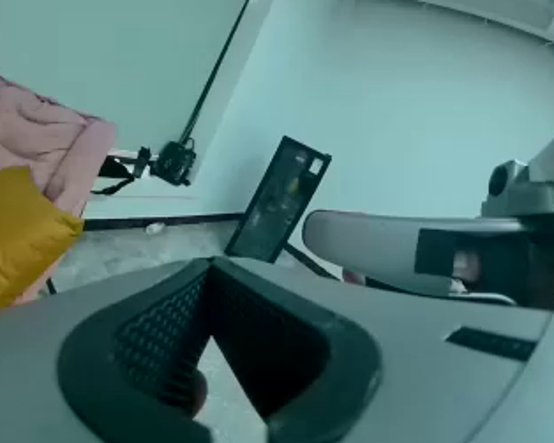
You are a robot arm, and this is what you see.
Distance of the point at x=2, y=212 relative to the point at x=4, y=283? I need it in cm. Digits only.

16.5

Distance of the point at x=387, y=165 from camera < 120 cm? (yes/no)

no

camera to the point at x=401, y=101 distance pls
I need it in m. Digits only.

2.123

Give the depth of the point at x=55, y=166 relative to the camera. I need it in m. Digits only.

0.702

